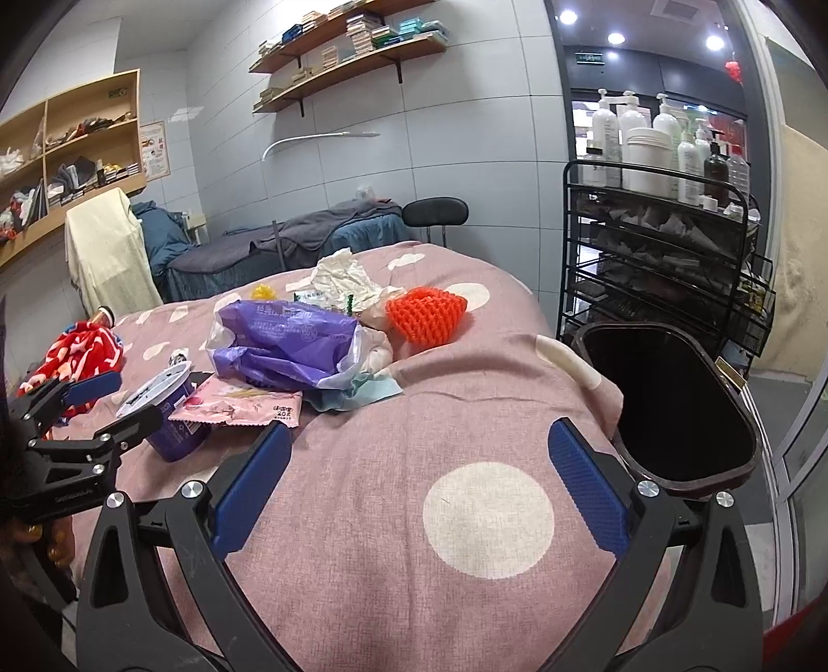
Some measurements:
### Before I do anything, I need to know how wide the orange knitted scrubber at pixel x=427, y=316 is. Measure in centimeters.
Approx. 7.5 cm.

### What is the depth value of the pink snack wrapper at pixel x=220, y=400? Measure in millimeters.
Approx. 207 mm.

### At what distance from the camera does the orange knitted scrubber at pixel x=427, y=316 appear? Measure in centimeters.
Approx. 31.4 cm.

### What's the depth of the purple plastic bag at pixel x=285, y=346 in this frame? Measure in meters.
Approx. 0.261 m.

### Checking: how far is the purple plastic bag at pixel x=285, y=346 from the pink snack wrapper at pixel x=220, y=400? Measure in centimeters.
Approx. 7.7 cm.

